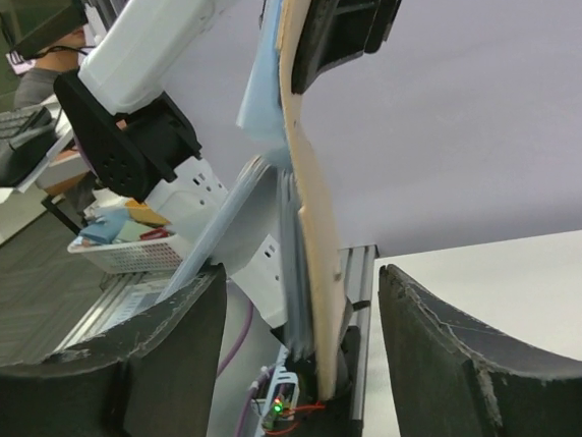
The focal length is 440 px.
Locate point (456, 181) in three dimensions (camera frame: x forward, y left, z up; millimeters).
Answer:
(709, -271, 60)

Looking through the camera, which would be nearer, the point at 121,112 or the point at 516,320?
the point at 121,112

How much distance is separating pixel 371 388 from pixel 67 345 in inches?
23.35

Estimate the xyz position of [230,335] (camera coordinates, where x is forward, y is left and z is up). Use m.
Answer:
(0.706, 0.096, -0.188)

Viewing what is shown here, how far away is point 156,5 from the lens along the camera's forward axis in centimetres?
33.8

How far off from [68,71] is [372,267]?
530 millimetres

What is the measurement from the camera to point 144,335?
8.7 centimetres

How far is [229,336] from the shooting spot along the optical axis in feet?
2.311

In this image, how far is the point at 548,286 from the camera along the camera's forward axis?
583mm

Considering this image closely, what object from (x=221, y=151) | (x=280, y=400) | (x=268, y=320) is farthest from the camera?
(x=221, y=151)

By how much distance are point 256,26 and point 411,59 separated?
0.233 meters

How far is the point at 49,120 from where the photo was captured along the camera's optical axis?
628 mm

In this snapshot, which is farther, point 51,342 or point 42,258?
point 42,258

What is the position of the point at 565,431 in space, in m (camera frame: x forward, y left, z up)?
(0.046, -0.030, -0.023)

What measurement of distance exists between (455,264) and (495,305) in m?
0.112

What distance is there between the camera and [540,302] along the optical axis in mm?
564

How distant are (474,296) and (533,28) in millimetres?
373

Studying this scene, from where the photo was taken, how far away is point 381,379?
54.2 centimetres

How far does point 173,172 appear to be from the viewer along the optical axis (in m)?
0.428

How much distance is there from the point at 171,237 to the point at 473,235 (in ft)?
1.853

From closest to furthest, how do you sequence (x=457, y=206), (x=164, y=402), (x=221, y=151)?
(x=164, y=402), (x=457, y=206), (x=221, y=151)

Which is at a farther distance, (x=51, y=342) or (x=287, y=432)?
(x=51, y=342)

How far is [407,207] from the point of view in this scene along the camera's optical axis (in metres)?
0.753
